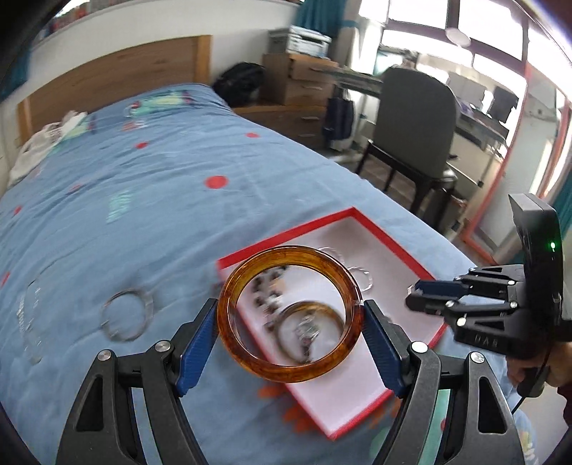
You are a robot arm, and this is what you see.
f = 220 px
[INFO] the surface at (422,272) distance to camera: 238 mm
[INFO] farther one between the surface at (415,83) and the surface at (353,413): the surface at (415,83)
[INFO] measured depth of the surface at (429,93): 589 mm
[INFO] distant one of the surface at (344,278), the surface at (192,83): the surface at (192,83)
